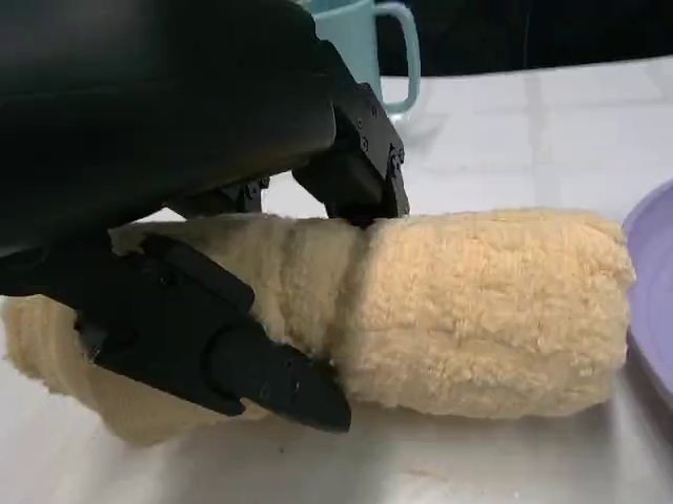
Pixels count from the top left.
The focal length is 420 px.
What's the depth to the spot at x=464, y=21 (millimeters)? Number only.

598

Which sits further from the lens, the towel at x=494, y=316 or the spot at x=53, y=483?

spot at x=53, y=483

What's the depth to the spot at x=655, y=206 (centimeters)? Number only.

17

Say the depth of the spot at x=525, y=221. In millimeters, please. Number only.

114

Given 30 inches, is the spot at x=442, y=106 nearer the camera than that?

yes

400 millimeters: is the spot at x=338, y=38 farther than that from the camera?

no

